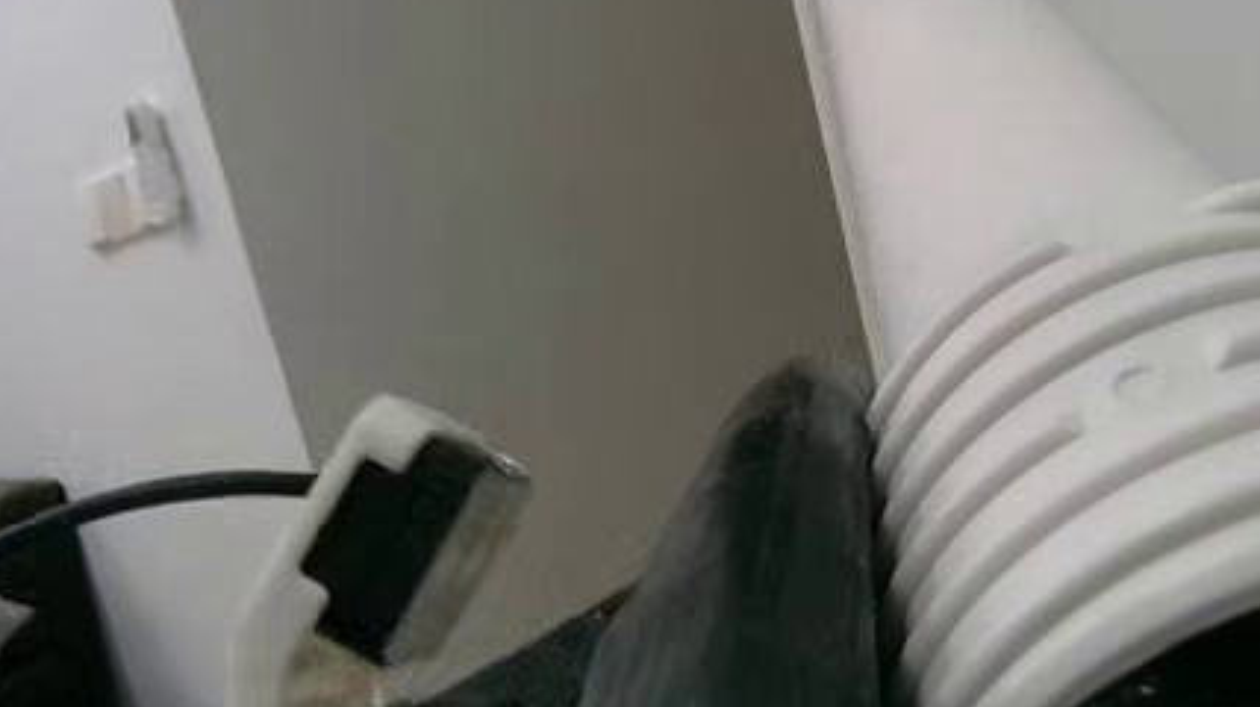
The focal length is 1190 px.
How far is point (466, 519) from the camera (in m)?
0.198
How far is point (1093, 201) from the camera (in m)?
0.081
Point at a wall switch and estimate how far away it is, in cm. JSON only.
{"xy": [133, 172], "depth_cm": 100.8}
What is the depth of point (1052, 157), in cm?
8.8
